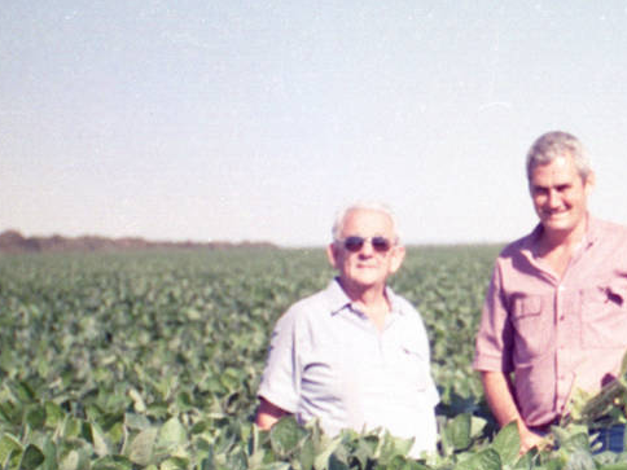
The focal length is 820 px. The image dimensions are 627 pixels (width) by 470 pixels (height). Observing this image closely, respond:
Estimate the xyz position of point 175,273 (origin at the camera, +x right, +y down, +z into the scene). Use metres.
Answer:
(-4.88, 1.49, 31.78)

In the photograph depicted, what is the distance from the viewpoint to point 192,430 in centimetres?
319

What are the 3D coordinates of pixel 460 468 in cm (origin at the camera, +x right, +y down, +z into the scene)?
(33, 53, 180)

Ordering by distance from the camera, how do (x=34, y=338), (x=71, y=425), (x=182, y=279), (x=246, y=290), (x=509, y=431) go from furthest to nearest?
(x=182, y=279), (x=246, y=290), (x=34, y=338), (x=71, y=425), (x=509, y=431)

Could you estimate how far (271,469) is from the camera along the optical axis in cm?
213

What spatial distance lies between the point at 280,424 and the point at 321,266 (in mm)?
33122

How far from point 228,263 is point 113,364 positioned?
1406 inches

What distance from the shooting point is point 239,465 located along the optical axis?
2.23 m

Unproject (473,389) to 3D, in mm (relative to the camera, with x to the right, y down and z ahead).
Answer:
(1267, 1232, 6411)

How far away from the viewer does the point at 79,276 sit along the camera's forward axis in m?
29.8

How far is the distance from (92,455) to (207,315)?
1182 cm

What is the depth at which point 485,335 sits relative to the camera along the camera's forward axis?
3.59m

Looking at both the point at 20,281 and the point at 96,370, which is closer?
the point at 96,370

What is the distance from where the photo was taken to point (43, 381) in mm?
5706

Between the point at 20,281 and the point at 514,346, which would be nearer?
the point at 514,346

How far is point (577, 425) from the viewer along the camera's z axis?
2.55 m

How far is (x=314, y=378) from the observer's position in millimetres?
3422

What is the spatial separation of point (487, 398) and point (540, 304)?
0.47 meters

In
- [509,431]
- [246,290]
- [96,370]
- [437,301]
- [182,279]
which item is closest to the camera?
[509,431]

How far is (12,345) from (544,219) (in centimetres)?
929

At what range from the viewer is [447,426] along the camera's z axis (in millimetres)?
2666

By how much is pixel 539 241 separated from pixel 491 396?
712 mm

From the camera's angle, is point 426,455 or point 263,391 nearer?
point 426,455
